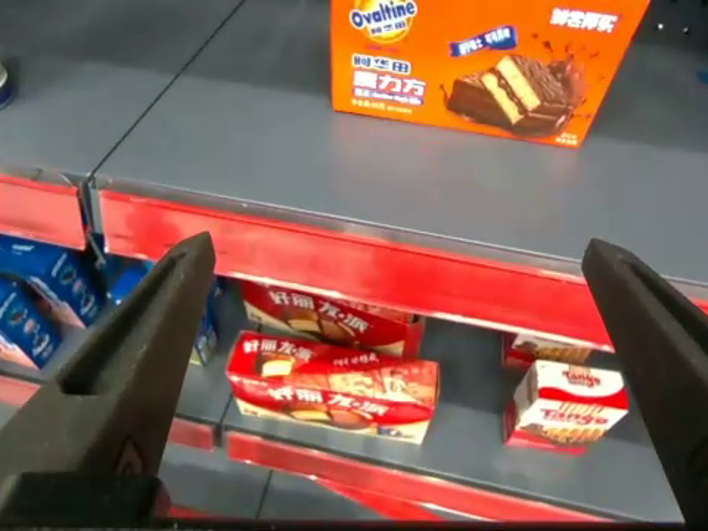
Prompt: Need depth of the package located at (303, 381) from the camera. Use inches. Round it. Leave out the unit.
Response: 22

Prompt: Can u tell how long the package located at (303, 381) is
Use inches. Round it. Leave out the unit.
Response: 10

